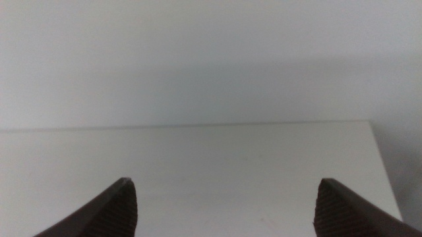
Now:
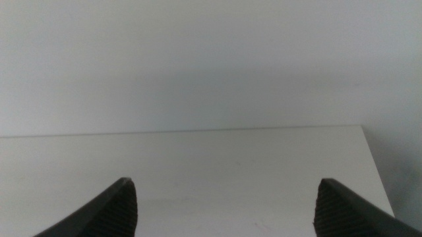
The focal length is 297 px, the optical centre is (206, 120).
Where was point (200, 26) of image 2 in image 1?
[206, 21]
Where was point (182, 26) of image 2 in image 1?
[187, 21]
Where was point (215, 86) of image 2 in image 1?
[221, 81]
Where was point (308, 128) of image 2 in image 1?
[315, 123]
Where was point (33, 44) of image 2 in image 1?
[37, 40]
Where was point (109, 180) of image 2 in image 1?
[115, 174]
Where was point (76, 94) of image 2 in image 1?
[81, 89]
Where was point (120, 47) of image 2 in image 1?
[125, 43]
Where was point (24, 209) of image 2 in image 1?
[31, 204]
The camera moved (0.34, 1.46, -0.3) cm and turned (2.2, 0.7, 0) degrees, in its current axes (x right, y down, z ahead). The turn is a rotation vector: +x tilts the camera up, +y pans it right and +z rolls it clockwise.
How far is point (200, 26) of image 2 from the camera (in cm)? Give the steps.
Match in image 1: (206, 21)
Lens distortion: small
With the camera's turn undone = (206, 21) rotated by (-2.2, -0.7, 0) degrees = (202, 34)
Shift in y = 34 - 26 = 8 px, too small to triangulate
Depth: about 50.8 cm
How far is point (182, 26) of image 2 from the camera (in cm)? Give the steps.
Match in image 1: (187, 21)
Lens distortion: small
With the camera's turn undone = (187, 21) rotated by (-2.2, -0.7, 0) degrees = (184, 33)
Shift in y = 33 - 26 = 7 px, too small to triangulate
Depth: about 51.1 cm
